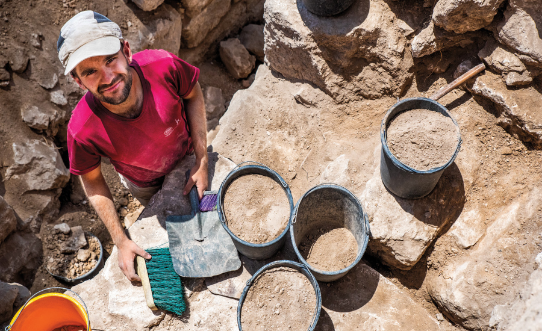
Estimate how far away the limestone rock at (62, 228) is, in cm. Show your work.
Endpoints: (54, 226), (70, 229)
Actual size ≈ 17.3 cm
Apparent size = √((70 − 54)² + (229 − 226)²) = 16 px
Focal length ≈ 360 px
Depth = focal length × actual size / apparent size = 360 × 17.3 / 16 = 389.2 cm
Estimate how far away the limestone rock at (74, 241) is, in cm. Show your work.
Endpoints: (60, 243), (87, 243)
Actual size ≈ 27.1 cm
Apparent size = 87 − 60 = 27 px
Depth = focal length × actual size / apparent size = 360 × 27.1 / 27 = 361.3 cm
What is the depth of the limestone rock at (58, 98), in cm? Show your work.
Endpoints: (50, 99), (66, 99)
Actual size ≈ 17.6 cm
Apparent size = 66 − 50 = 16 px
Depth = focal length × actual size / apparent size = 360 × 17.6 / 16 = 396.0 cm
